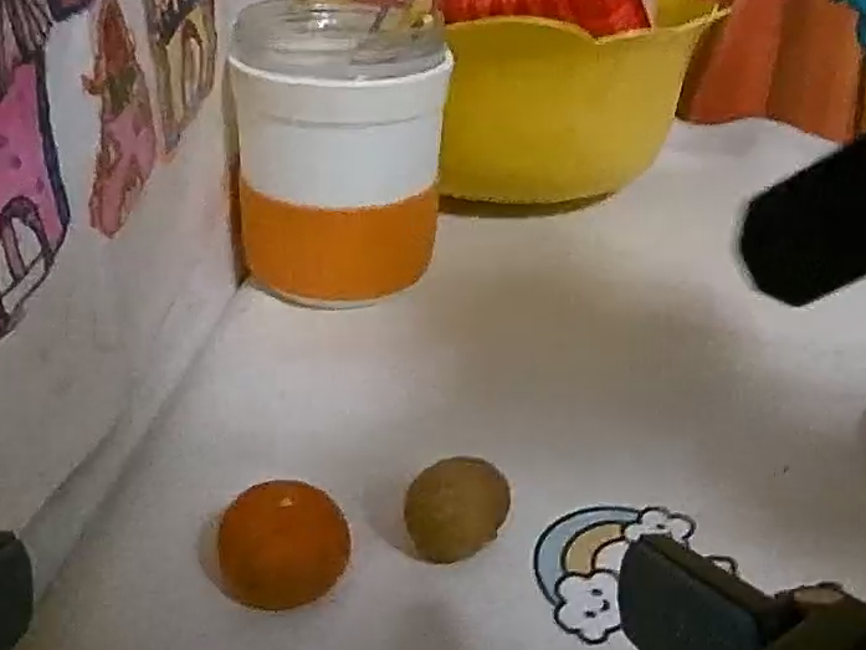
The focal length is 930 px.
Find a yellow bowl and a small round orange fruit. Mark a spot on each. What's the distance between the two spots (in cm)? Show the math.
Yellow bowl: at (554, 114), depth: about 37.8 cm
Small round orange fruit: at (286, 535), depth: about 21.2 cm
Offset across the image: about 17.4 cm
Depth offset = 37.8 - 21.2 = 16.6 cm
Straight-line distance = sqrt(offset across the image^2 + depth offset^2) = sqrt(17.4^2 + 16.6^2) = 24.0 cm
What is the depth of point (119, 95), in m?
0.218
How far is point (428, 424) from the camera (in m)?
0.287
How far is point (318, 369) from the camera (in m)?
0.315
